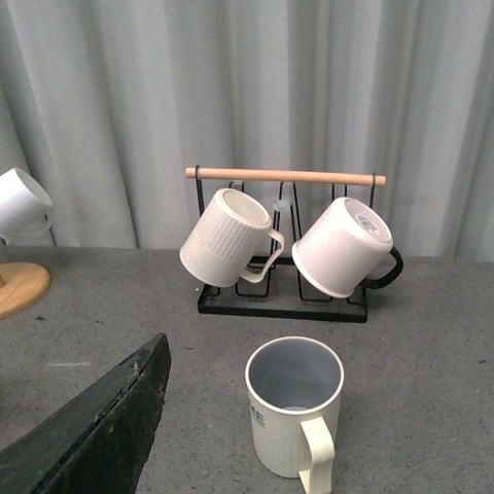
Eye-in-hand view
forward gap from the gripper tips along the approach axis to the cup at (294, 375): 21.0 centimeters
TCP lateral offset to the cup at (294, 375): 1.1 centimeters left
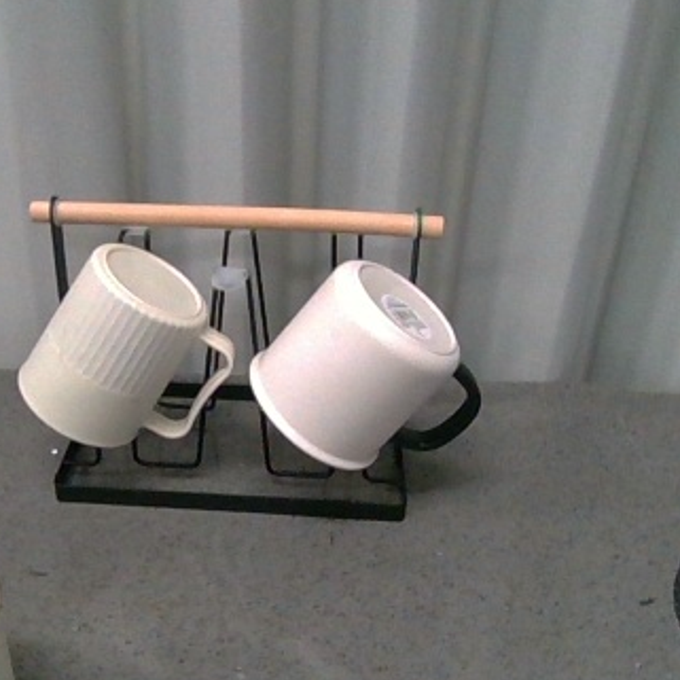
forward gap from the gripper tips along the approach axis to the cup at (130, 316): 33.4 centimeters
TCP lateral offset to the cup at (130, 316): 7.0 centimeters left
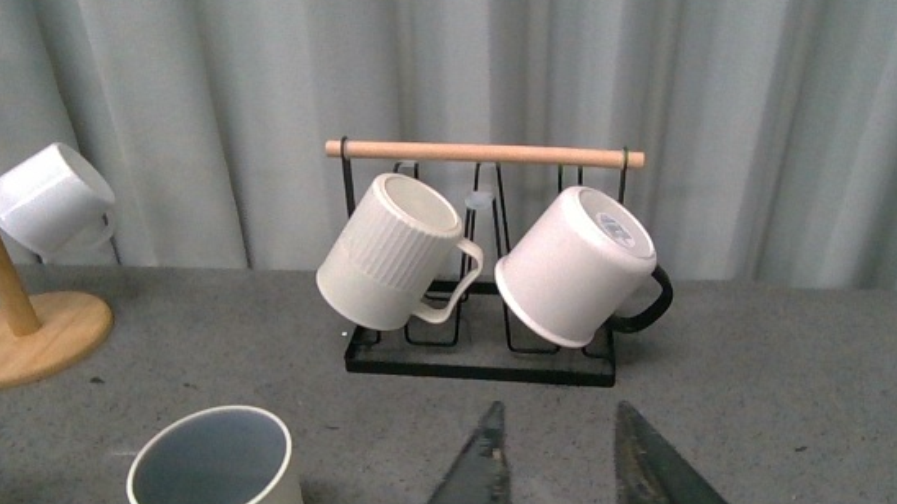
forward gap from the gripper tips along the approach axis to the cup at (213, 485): 18.7 centimeters
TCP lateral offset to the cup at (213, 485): 17.0 centimeters left
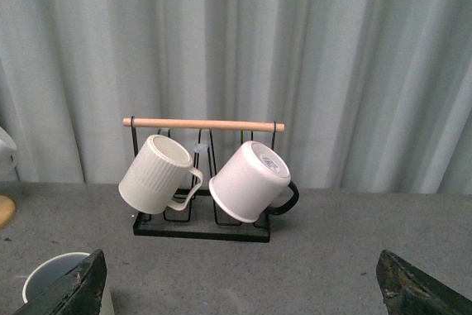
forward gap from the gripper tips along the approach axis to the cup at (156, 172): 33.4 centimeters
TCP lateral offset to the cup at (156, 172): 8.1 centimeters left
